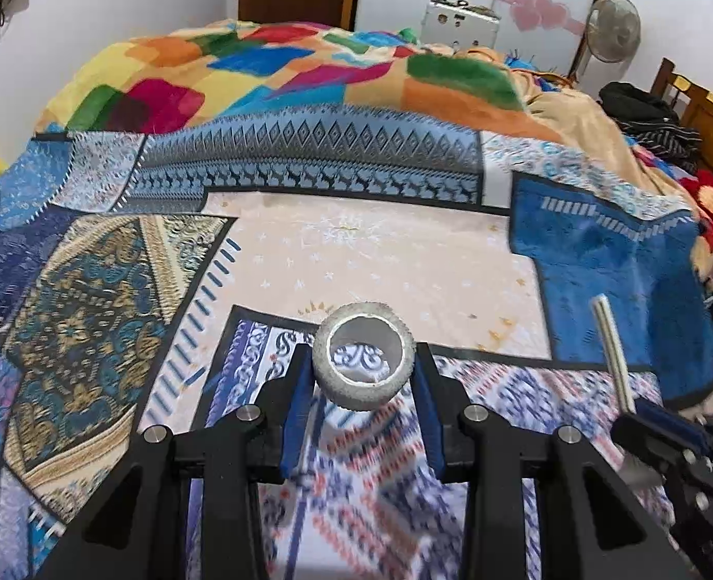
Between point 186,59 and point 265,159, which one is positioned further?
point 186,59

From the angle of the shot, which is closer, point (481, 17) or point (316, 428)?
point (316, 428)

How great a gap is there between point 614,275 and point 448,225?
0.562 ft

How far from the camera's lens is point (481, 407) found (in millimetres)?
78

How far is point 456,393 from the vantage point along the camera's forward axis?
0.087m

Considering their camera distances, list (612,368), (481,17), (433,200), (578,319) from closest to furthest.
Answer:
1. (612,368)
2. (578,319)
3. (433,200)
4. (481,17)

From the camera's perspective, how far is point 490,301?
186mm

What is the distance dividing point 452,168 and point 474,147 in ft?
0.108

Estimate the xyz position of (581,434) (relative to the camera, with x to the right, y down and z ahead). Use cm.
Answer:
(5.8, 3.9, 6.1)

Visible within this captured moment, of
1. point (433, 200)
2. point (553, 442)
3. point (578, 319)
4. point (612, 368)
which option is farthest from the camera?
point (433, 200)

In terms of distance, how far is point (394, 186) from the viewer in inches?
10.56

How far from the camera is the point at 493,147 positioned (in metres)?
0.256

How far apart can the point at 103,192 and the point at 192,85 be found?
19.0cm

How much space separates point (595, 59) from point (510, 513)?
2.185 metres

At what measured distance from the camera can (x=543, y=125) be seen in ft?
0.913

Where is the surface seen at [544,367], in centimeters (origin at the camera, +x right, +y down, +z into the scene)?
(11.1, 4.8, 16.1)

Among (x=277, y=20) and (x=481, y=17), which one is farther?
(x=277, y=20)

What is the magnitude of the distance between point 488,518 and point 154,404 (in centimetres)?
15.1

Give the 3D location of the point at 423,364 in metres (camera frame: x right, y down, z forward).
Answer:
(0.022, 0.025, 0.102)

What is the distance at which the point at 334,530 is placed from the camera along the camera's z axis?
108 millimetres

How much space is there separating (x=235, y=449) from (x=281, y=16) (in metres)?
2.685

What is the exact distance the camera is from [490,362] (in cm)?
16.2

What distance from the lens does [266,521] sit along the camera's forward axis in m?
0.106
